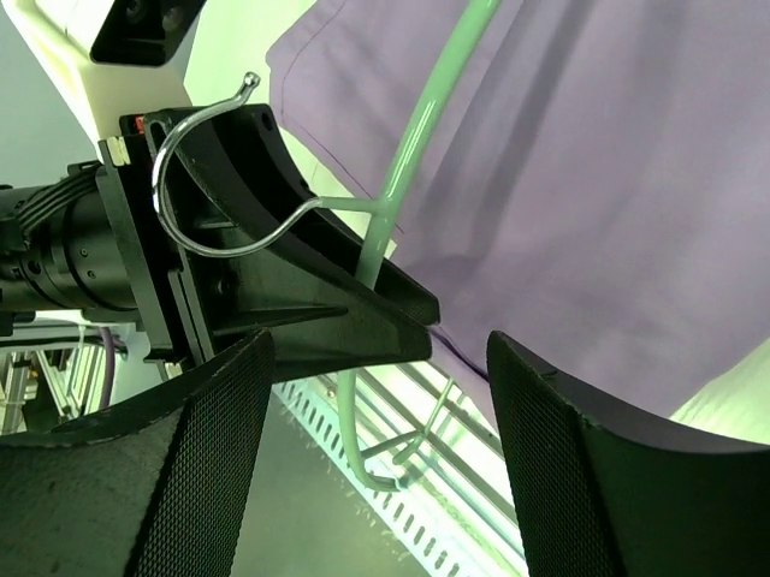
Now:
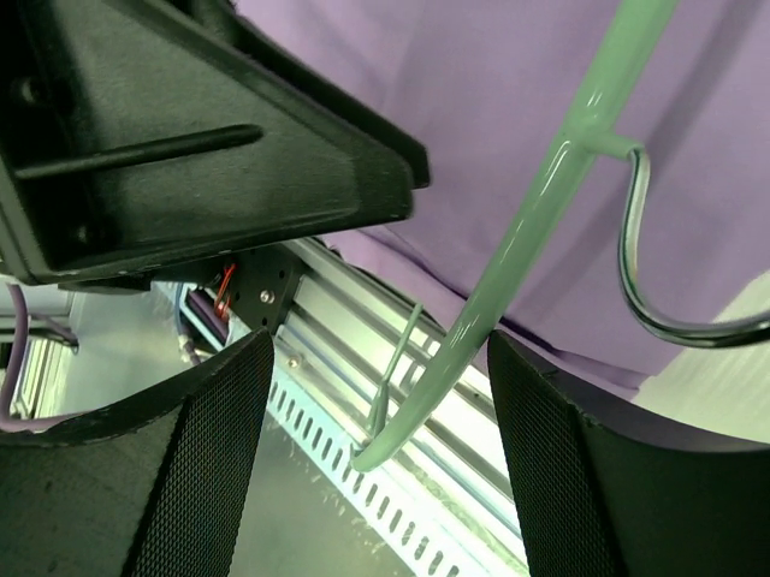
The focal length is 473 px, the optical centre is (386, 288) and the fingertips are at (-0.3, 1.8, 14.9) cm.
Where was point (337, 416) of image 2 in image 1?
[370, 443]
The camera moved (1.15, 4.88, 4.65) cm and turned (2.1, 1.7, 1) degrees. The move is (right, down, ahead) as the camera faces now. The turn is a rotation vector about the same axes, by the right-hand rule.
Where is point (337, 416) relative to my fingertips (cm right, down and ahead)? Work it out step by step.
In image 1: (370, 443)
Lens distortion: small
Corrected for the turn = (370, 443) rotated by (-2.1, -1.7, -1) degrees = (359, 463)
Parallax in y = 463 - 416 = 47 px
Pixels from centre = 463 - 288 = 175 px
Depth = (focal length · move down - pixels from centre · move ahead) / parallax = (473 · 4.88 - 175 · 4.65) / 47 = (2308.24 - 813.75) / 47 = 1494.49 / 47 = 31.8 cm
Right of the camera = (x - centre x) · depth / focal length = (337 - 386) · 31.8 / 473 = -3.3 cm
Down from the camera = (y - centre y) · depth / focal length = (416 - 288) · 31.8 / 473 = 8.6 cm
From the fingertips = (right, down, depth) - fingertips = (-3.3, 8.6, 31.8) - (-0.3, 1.8, 14.9) = (-3.0, 6.8, 16.9) cm
Between the fingers? no
